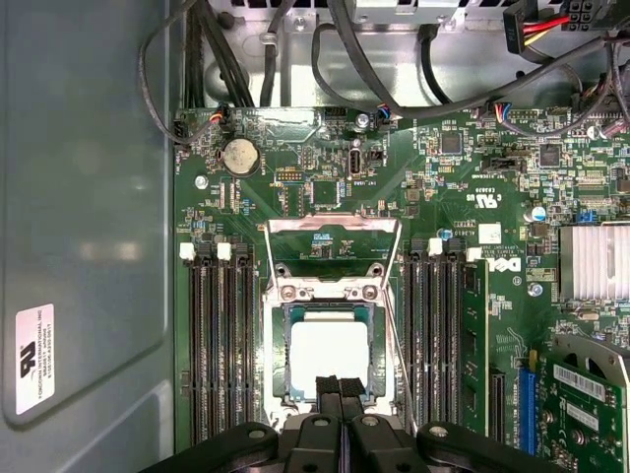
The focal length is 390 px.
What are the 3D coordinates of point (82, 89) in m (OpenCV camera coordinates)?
(-0.087, -0.057, 0.144)

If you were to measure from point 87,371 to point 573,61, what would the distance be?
301 mm

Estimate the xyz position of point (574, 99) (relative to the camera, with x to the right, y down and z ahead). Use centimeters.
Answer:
(15.1, -8.3, 22.3)

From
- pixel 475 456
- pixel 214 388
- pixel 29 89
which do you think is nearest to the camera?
pixel 475 456

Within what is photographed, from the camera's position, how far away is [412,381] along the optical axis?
22.4cm

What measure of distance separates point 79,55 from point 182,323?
14.4 centimetres

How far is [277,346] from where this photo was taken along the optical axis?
0.224 metres

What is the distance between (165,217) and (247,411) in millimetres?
122

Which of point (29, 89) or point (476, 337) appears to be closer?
point (29, 89)

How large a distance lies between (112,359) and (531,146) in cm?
24.6

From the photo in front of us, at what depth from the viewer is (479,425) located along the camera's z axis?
20.0cm

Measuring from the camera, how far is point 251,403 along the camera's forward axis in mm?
225

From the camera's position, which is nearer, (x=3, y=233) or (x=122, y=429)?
(x=3, y=233)

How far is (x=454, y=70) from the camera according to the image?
9.44 inches

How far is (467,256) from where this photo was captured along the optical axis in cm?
20.9

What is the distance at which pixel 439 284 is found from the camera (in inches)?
8.77

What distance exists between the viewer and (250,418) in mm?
224
